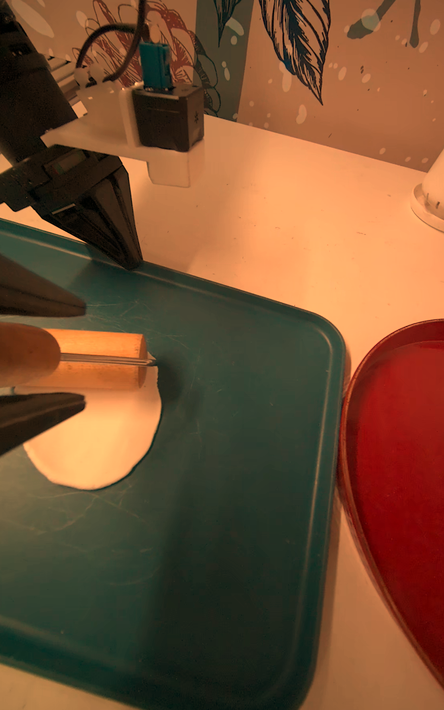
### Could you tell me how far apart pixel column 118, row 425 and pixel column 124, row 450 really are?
18 mm

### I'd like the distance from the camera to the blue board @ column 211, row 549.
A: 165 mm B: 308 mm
A

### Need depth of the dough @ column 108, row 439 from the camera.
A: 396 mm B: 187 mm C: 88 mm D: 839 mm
B

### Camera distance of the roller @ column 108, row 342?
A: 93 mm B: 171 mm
B

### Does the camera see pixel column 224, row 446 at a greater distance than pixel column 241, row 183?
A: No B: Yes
A

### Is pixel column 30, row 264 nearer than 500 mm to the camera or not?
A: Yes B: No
A

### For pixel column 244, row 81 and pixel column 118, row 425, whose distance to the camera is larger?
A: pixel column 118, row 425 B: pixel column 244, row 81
B

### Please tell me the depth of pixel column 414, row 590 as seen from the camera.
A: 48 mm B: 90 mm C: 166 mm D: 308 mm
C

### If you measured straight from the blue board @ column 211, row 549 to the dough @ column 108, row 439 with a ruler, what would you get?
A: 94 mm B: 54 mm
A

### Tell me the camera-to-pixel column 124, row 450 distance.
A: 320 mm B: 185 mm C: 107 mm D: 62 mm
B

